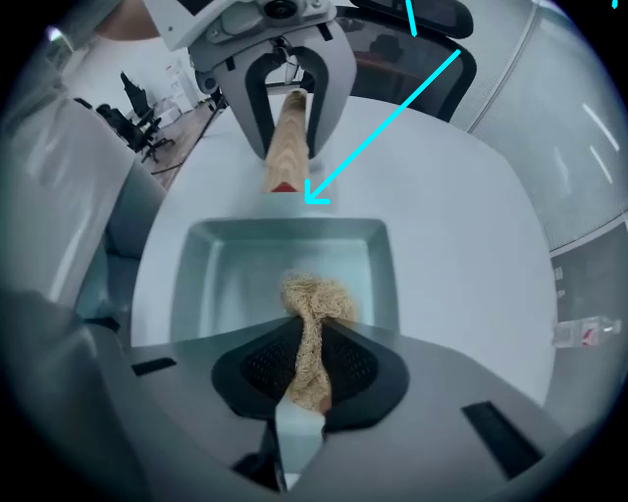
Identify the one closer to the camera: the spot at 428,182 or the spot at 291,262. the spot at 291,262
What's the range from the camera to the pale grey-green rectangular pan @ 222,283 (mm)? 117 millimetres
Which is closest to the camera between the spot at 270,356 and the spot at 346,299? the spot at 270,356
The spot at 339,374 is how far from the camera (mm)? 74 millimetres
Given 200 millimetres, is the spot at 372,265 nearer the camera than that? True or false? true
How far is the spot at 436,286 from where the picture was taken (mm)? 123 millimetres
